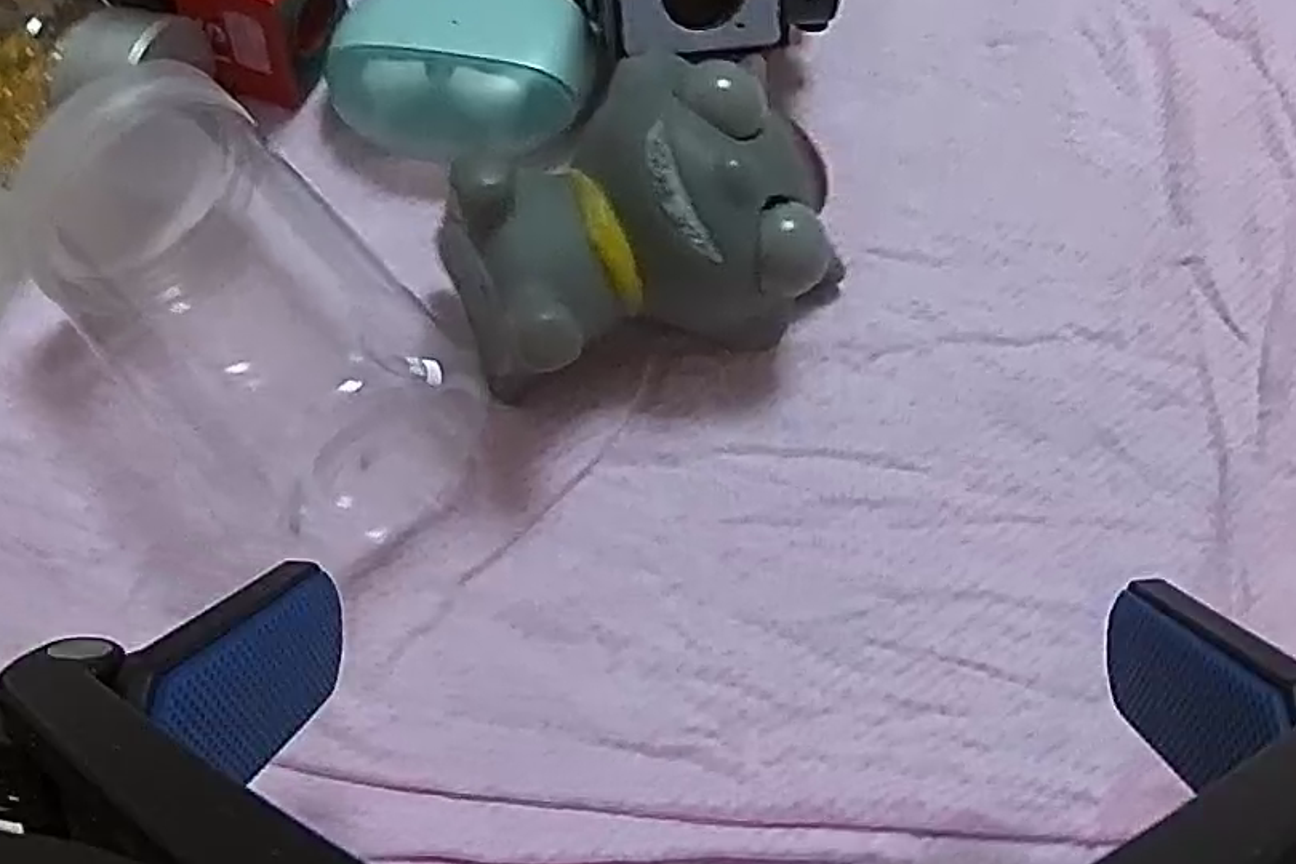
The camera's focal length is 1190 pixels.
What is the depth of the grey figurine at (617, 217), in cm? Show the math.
Physical span: about 7.0 cm
Edge pixels: (440, 252), (825, 178)
Apparent span = sqrt((825 - 440)^2 + (252 - 178)^2) = 392 px
Distance = focal length * physical span / apparent span = 1190 * 7.0 / 392 = 21.2 cm
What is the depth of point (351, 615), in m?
0.19
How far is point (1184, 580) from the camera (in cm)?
20.6
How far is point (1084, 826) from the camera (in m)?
0.18
